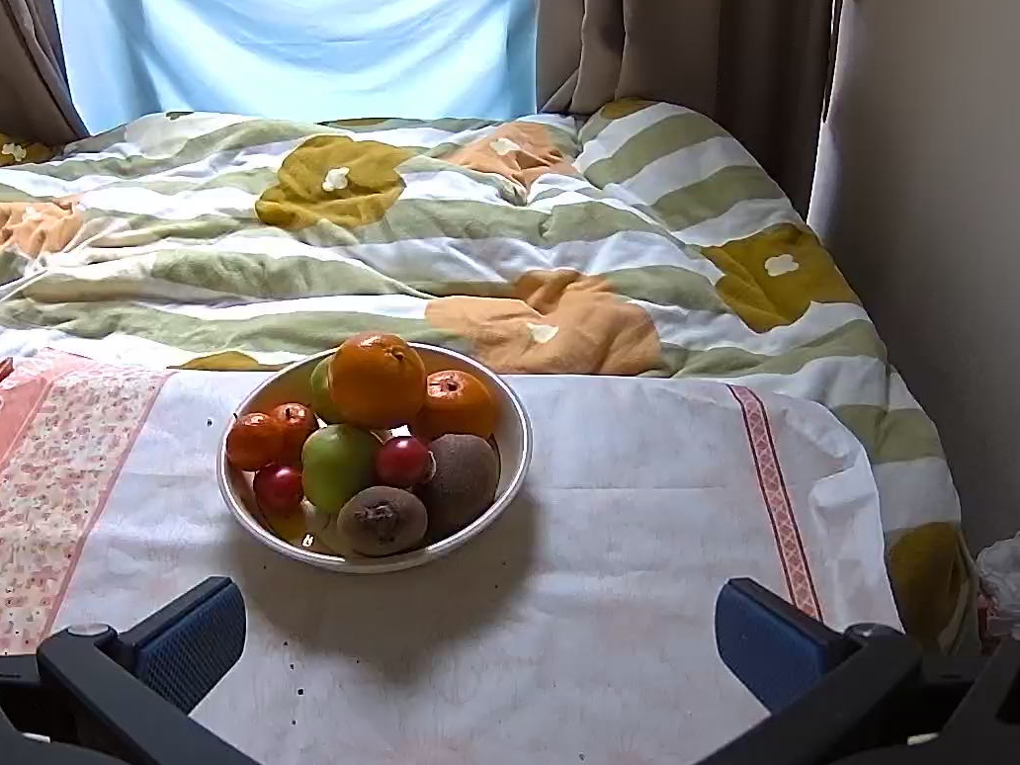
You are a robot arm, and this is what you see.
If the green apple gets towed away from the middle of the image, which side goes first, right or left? left
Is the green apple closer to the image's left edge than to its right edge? yes
